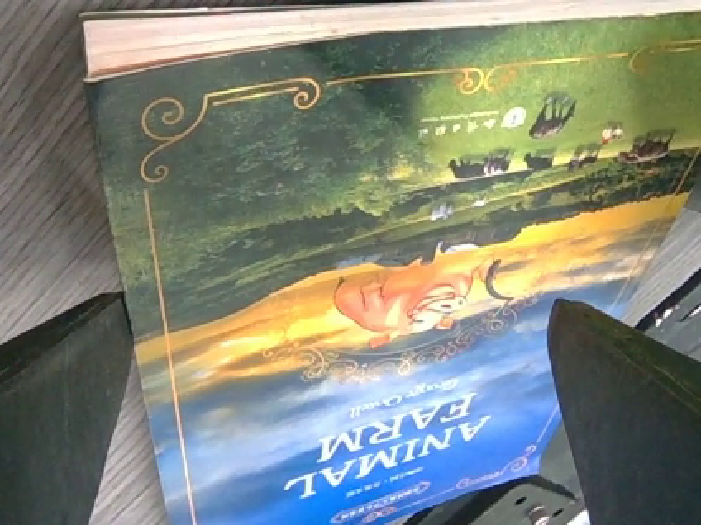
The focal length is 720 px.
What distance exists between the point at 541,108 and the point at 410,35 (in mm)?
38

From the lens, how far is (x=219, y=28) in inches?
4.55

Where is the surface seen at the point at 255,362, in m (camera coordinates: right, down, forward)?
(-0.023, 0.023, 0.171)

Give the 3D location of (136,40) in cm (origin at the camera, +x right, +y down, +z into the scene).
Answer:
(-3.4, -3.6, 11.2)

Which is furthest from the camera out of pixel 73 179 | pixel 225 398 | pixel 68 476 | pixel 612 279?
pixel 612 279

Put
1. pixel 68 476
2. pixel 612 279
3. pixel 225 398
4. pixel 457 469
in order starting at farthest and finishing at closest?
pixel 457 469 → pixel 612 279 → pixel 225 398 → pixel 68 476

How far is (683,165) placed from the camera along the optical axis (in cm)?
17.8

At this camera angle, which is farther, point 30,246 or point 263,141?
point 30,246

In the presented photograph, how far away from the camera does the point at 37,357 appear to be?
0.106m

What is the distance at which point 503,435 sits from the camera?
0.840 ft

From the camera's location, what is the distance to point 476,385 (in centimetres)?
22.2

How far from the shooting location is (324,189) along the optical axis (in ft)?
0.455

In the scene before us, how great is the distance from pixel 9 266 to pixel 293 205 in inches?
2.46

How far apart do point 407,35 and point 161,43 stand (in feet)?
0.135

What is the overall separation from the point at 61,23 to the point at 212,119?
33mm

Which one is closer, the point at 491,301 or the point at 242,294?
the point at 242,294

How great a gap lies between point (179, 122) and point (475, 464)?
0.634ft

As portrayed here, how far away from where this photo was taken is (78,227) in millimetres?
150

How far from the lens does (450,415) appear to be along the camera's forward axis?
22.9 cm

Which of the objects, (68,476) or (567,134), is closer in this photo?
(68,476)

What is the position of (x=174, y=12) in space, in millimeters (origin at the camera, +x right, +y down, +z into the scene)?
(-31, -44, 123)

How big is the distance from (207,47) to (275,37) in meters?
0.011

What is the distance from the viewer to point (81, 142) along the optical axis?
0.452ft
